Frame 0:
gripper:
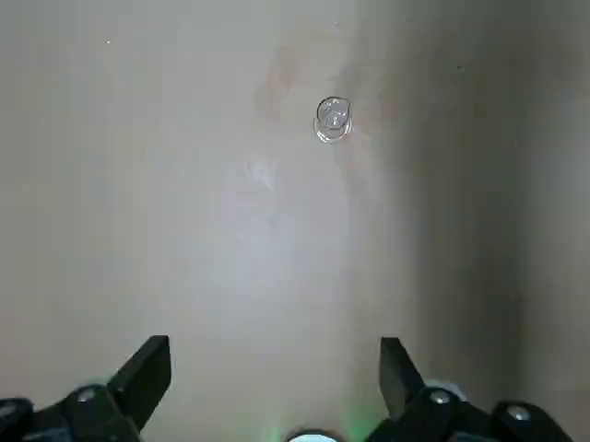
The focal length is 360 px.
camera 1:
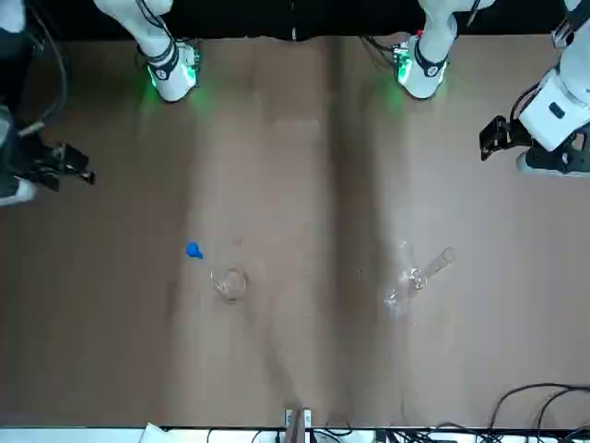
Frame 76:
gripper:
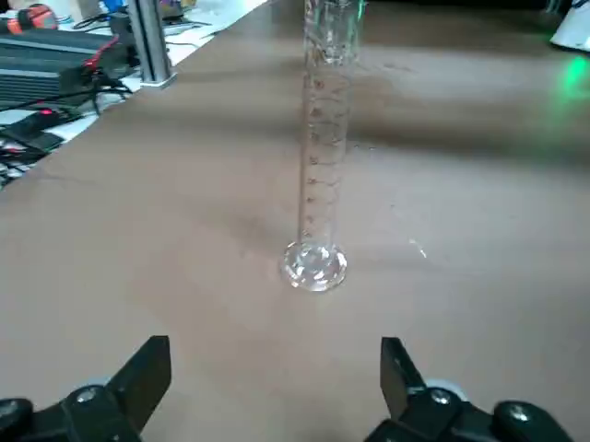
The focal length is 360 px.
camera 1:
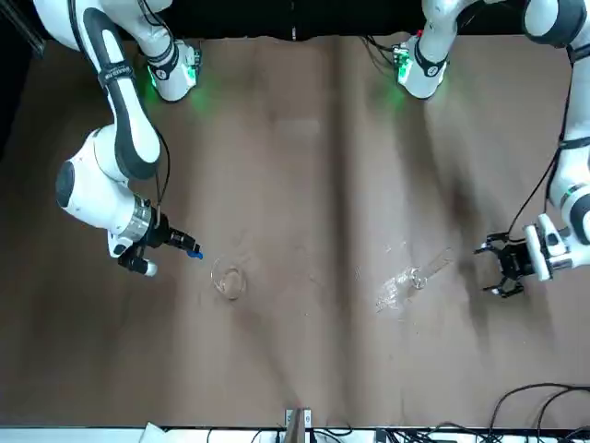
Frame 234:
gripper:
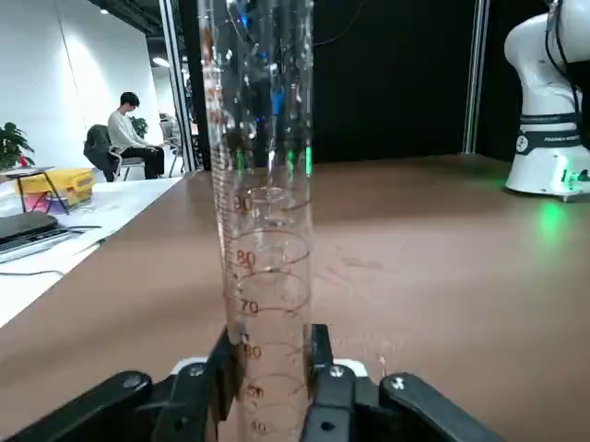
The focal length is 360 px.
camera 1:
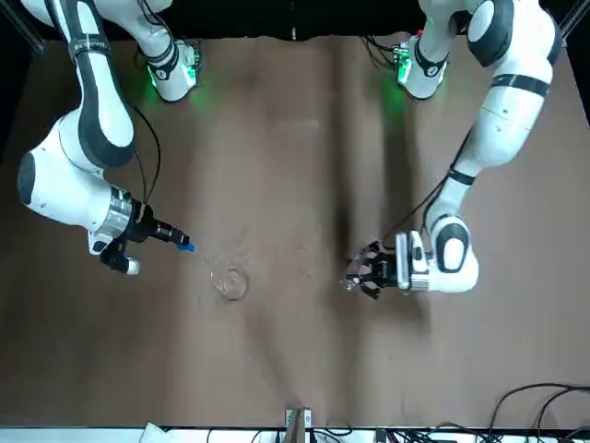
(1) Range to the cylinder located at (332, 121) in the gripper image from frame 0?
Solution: The cylinder located at (332, 121) in the gripper image from frame 0 sits 565 mm from the camera.
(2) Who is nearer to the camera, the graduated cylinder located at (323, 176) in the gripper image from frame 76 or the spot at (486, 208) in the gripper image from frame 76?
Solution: Of the two, the graduated cylinder located at (323, 176) in the gripper image from frame 76 and the spot at (486, 208) in the gripper image from frame 76, the one nearest the camera is the graduated cylinder located at (323, 176) in the gripper image from frame 76.
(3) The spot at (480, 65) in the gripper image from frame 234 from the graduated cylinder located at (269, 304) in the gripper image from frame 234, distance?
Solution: A string stretched from the spot at (480, 65) in the gripper image from frame 234 to the graduated cylinder located at (269, 304) in the gripper image from frame 234 would measure 1598 mm.
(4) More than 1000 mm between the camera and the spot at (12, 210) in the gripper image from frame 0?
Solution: No
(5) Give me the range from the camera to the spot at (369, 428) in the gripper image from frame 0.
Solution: The z-distance from the camera to the spot at (369, 428) in the gripper image from frame 0 is 692 mm.
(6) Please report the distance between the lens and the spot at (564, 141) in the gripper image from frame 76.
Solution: The spot at (564, 141) in the gripper image from frame 76 sits 538 mm from the camera.
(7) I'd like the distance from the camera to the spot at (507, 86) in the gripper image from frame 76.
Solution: The spot at (507, 86) in the gripper image from frame 76 appears at a camera distance of 725 mm.
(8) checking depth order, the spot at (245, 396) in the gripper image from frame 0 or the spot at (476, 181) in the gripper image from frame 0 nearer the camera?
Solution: Checking the spot at (245, 396) in the gripper image from frame 0 against the spot at (476, 181) in the gripper image from frame 0, the one with less depth is the spot at (476, 181) in the gripper image from frame 0.
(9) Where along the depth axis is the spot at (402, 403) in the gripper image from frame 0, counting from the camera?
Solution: Relative to the camera, the spot at (402, 403) in the gripper image from frame 0 sits at a depth of 111 mm.
